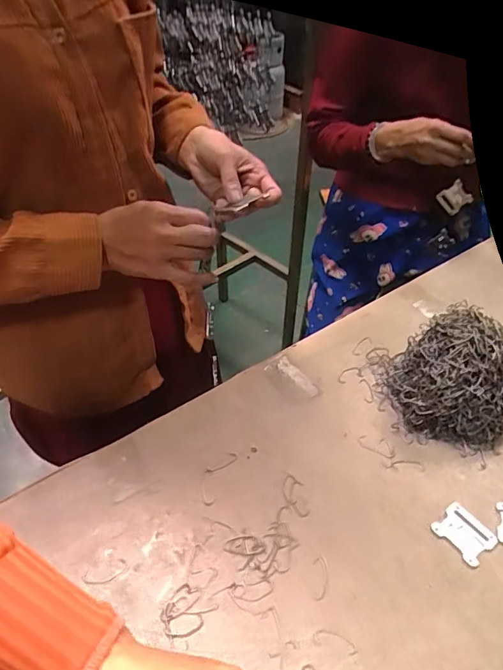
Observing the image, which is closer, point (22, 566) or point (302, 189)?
point (22, 566)

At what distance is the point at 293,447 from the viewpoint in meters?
0.54

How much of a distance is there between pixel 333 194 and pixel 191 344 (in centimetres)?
66.5

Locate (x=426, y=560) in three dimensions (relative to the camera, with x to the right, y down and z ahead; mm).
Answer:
(172, 222, 452)

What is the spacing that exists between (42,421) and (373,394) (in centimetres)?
44.1

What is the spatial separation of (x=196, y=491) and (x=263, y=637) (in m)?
0.15

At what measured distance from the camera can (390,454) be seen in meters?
0.54

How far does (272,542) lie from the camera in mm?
463

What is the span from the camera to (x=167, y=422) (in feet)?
1.87

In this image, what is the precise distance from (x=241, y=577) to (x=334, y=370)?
29.9 centimetres

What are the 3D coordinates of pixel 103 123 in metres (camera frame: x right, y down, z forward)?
(-0.144, -0.205, 0.444)

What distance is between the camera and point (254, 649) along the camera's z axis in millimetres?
396

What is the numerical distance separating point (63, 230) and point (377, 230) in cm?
79.9

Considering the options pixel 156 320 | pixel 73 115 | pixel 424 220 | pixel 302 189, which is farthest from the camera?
pixel 302 189

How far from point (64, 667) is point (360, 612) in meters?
0.27

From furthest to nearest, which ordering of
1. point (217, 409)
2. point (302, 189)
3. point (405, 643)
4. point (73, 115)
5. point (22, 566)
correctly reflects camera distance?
point (302, 189)
point (217, 409)
point (73, 115)
point (405, 643)
point (22, 566)

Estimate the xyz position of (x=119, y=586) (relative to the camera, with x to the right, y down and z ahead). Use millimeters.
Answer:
(-124, 235, 430)

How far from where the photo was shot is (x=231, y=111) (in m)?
1.31

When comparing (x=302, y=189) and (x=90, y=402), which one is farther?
(x=302, y=189)

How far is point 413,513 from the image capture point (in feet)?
1.60

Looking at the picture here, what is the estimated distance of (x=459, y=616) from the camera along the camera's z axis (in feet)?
1.37

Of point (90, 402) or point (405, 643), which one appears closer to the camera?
point (405, 643)

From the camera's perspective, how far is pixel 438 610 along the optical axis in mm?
419
